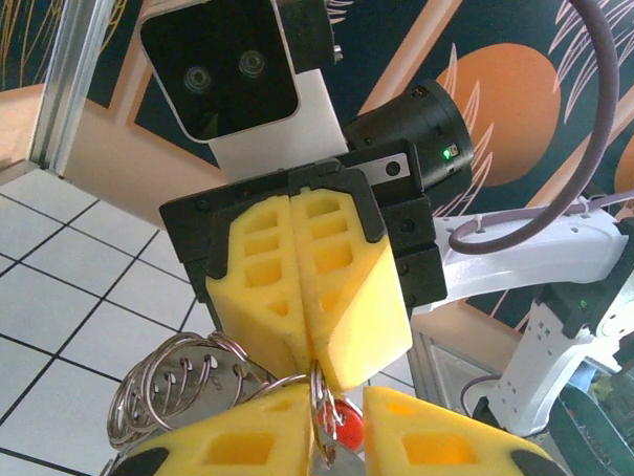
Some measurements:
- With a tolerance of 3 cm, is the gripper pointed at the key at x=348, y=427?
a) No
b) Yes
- b) Yes
